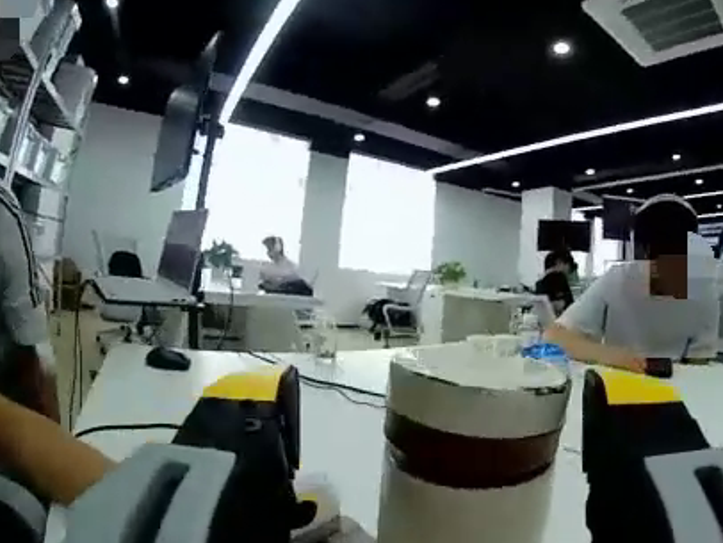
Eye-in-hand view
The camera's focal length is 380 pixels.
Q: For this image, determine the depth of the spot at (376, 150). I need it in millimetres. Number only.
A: 5134
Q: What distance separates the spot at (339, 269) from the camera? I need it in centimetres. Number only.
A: 496.2
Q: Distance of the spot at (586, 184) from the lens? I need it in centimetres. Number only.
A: 469.7
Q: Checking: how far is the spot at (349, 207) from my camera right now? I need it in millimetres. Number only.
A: 5055
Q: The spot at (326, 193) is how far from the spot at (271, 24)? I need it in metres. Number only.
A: 2.798
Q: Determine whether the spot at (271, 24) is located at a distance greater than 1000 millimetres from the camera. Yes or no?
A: yes
